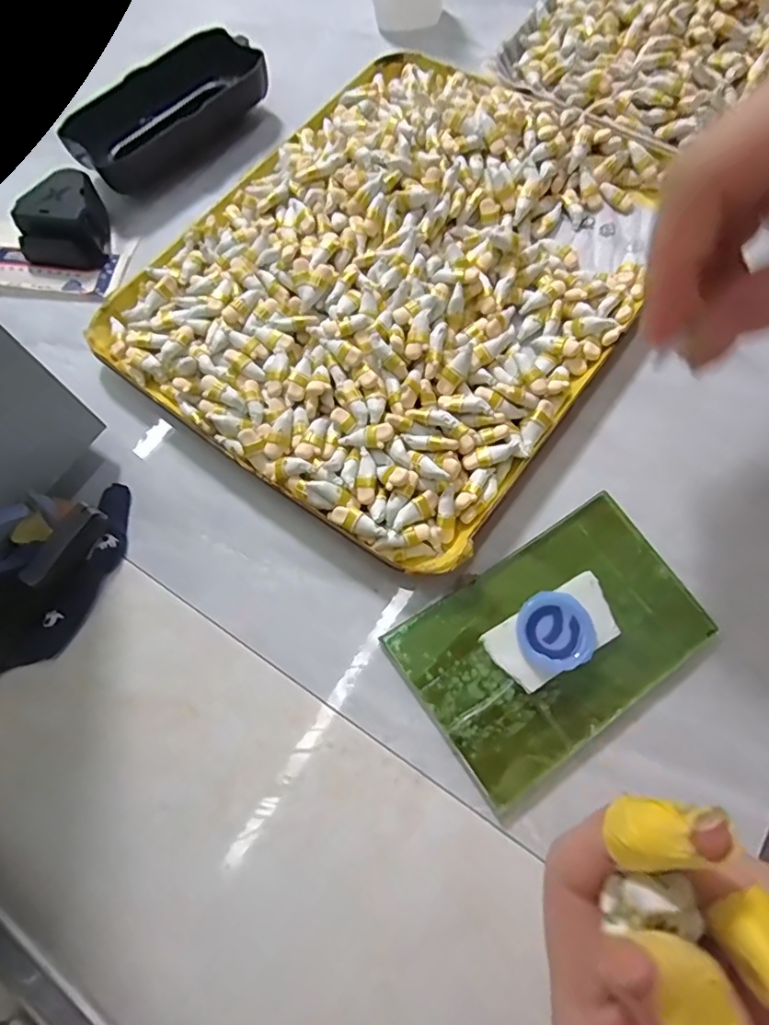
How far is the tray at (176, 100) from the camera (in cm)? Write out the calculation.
Edges: (82, 167), (255, 46)
Real size ≈ 11.5 cm
Size in the image = √((255 − 82)² + (167 − 46)²) = 211 px
Focal length ≈ 540 px
Distance from the camera = focal length × real size ÷ size in the image = 540 × 11.5 ÷ 211 = 29.4 cm
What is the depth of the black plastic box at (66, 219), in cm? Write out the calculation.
Edges: (63, 168), (63, 269)
Real size ≈ 5.1 cm
Size in the image = 269 − 168 = 101 px
Distance from the camera = focal length × real size ÷ size in the image = 540 × 5.1 ÷ 101 = 27.3 cm
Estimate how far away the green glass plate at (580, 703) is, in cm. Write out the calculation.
Edges: (436, 727), (665, 563)
Real size ≈ 10.1 cm
Size in the image = √((665 − 436)² + (727 − 563)²) = 282 px
Distance from the camera = focal length × real size ÷ size in the image = 540 × 10.1 ÷ 282 = 19.3 cm
